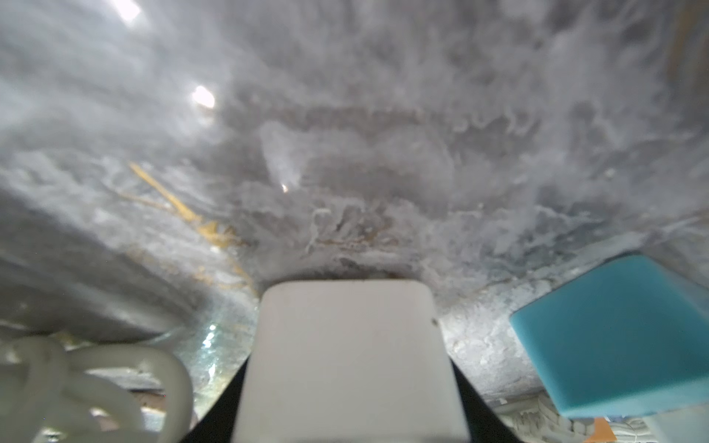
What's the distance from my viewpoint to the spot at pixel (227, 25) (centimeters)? 3.3cm
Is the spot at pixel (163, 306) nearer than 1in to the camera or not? Nope
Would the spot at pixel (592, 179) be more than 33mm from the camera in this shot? Yep
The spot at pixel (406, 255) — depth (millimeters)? 69mm
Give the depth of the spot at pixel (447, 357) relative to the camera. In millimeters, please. 65mm
